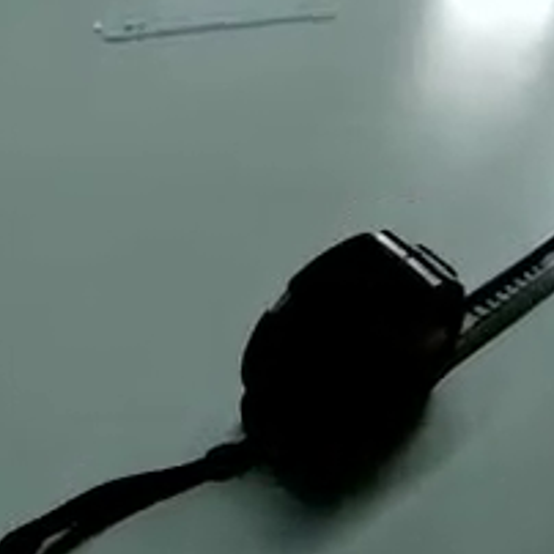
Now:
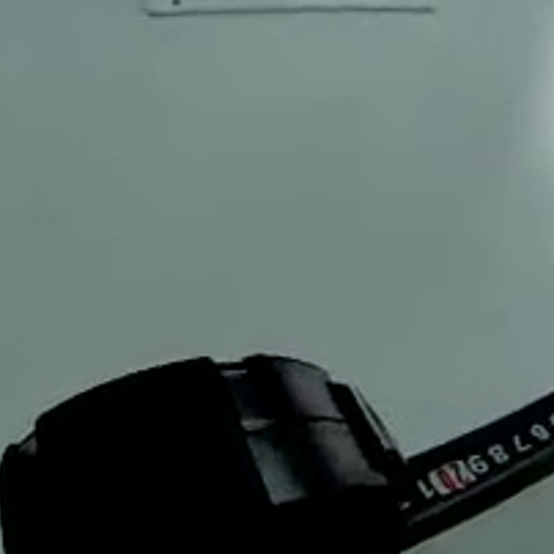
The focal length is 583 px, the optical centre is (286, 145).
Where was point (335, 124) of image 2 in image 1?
[294, 117]
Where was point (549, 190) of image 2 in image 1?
[461, 149]
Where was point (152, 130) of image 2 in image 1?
[160, 134]
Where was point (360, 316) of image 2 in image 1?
hidden
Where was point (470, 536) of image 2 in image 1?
[479, 362]
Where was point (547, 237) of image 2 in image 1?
[468, 180]
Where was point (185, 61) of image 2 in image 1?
[158, 78]
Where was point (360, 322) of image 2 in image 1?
hidden
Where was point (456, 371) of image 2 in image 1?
hidden
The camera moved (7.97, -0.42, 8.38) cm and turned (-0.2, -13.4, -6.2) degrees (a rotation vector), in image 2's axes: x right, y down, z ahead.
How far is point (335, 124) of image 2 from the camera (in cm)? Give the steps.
In image 1: (294, 117)
Lens distortion: small
Without the rotation = (294, 117) rotated by (0.2, 13.4, 6.2) degrees = (436, 123)
Parallax in x = 436 - 335 = 101 px
Pixels from centre = 436 - 286 = 150 px
Depth = (focal length × move right - pixels from centre × move ahead) / parallax = (583 × 7.97 - 150 × 8.38) / 101 = (4646.51 - 1257) / 101 = 3389.51 / 101 = 33.6 cm
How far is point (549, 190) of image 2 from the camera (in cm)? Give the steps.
In image 1: (461, 149)
Lens distortion: too large to triangulate
Depth by eye ≈ 30.5 cm
